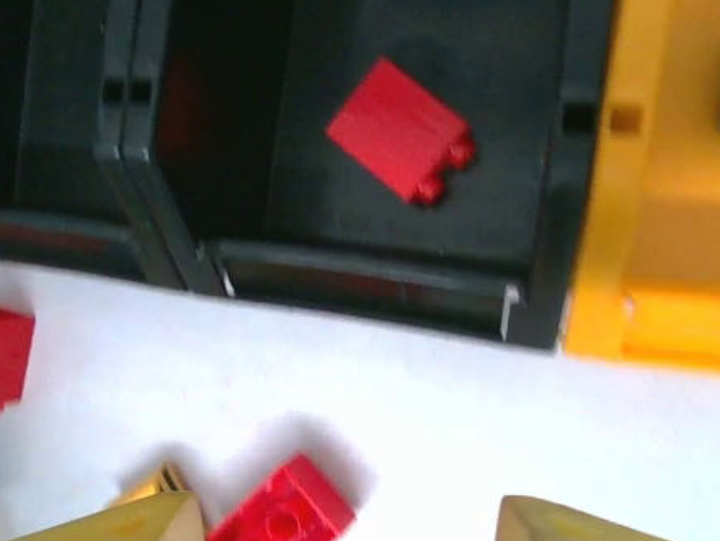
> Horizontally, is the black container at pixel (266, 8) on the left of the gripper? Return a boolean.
True
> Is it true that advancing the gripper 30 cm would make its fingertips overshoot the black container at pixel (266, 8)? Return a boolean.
True
